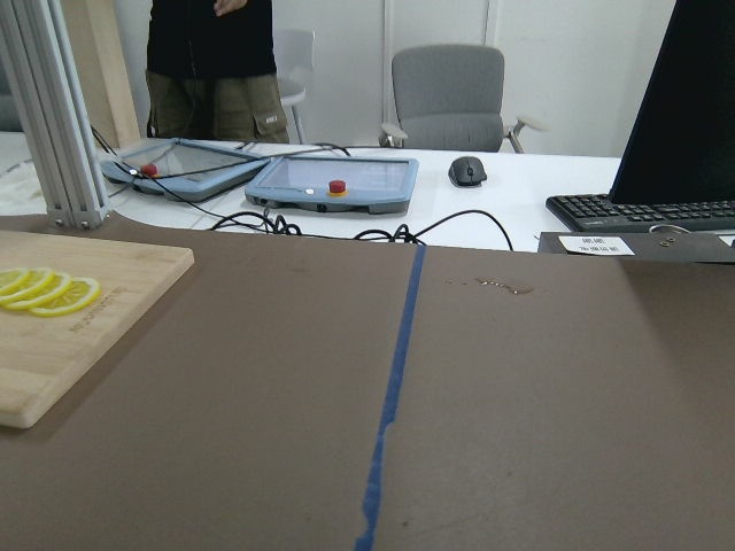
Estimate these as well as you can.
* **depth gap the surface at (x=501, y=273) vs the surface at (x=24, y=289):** 8.0 cm
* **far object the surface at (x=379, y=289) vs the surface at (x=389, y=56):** the surface at (x=389, y=56)
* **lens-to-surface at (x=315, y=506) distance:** 30.8 cm
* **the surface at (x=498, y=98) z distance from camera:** 200.4 cm
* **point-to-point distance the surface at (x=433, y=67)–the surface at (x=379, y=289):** 160.8 cm
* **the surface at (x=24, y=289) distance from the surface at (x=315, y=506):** 32.7 cm
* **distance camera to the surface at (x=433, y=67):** 191.1 cm
